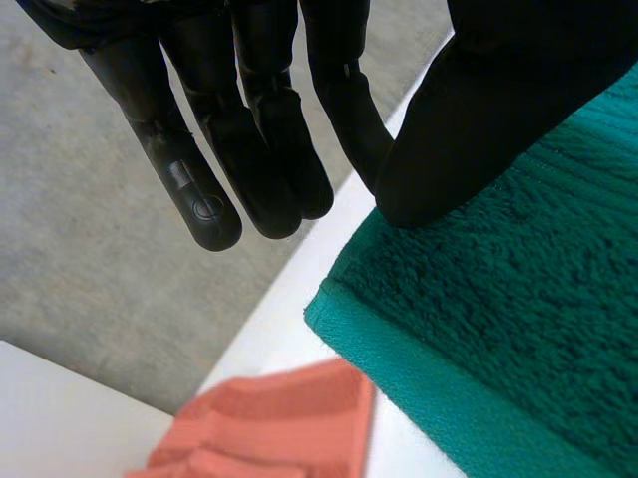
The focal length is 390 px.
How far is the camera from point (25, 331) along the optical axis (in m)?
0.511

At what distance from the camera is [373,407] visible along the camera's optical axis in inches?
9.14

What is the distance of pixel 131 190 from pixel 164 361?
0.817ft

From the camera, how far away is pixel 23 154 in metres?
0.471

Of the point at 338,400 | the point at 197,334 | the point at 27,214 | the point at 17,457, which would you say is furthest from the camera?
the point at 197,334

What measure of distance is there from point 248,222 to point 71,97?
0.264 m

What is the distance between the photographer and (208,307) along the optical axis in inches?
22.26

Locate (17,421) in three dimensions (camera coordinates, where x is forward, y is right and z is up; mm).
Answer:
(410, -319, -190)

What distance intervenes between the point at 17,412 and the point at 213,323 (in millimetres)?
239

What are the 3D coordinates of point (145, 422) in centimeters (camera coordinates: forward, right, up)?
(51.9, -23.4, -24.2)

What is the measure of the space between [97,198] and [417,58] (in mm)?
482

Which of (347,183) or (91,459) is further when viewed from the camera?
(347,183)

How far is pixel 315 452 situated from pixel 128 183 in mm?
415

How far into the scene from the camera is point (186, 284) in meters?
0.551

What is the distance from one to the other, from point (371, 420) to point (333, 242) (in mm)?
258

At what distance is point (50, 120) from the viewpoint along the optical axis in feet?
1.545

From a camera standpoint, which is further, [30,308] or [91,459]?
[30,308]

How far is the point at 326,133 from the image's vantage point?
55.7 cm

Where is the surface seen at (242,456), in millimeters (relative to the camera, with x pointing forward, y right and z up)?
(308, -61, -170)

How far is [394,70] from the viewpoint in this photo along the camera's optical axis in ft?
1.844

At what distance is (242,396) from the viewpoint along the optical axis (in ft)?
1.246

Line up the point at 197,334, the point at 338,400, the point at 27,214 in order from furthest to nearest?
the point at 197,334, the point at 27,214, the point at 338,400
